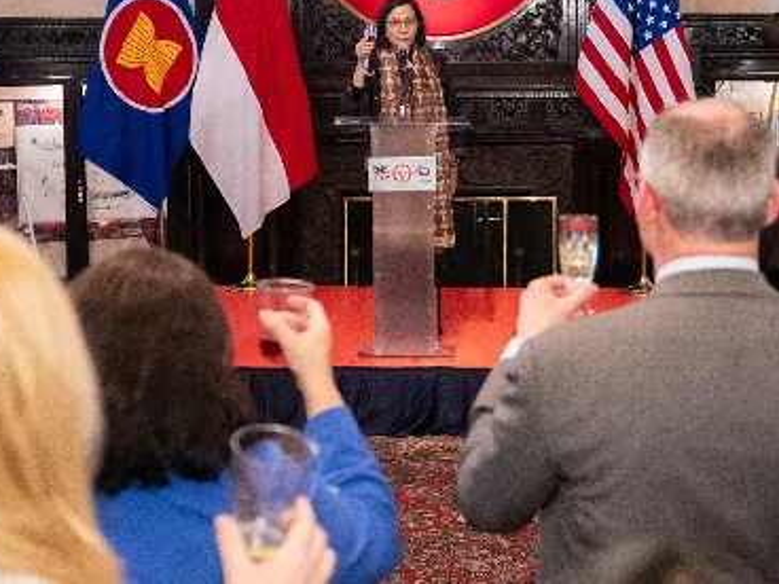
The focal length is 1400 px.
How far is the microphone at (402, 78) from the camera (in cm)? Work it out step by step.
Edges: (403, 45), (405, 119)
Actual size across the line of sight ≈ 29.4 cm
Size in the image = √((405 - 403)² + (119 - 45)²) = 74 px
Depth = focal length × actual size / size in the image = 1400 × 29.4 / 74 = 556.2 cm
